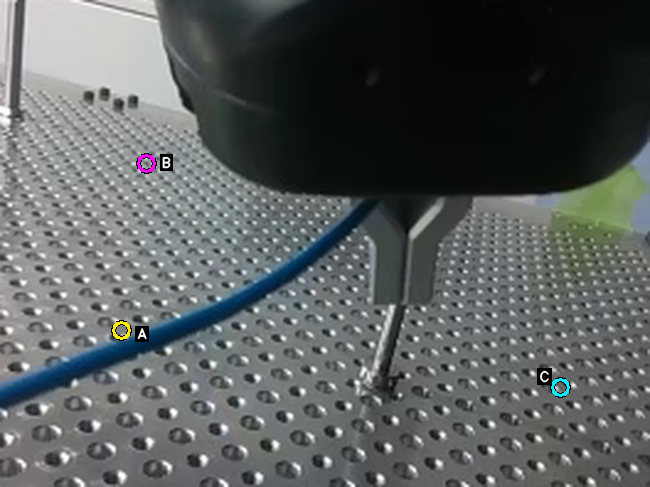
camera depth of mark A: 325 millimeters.
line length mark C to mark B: 343 millimeters.
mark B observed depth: 561 millimeters.
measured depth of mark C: 360 millimeters.
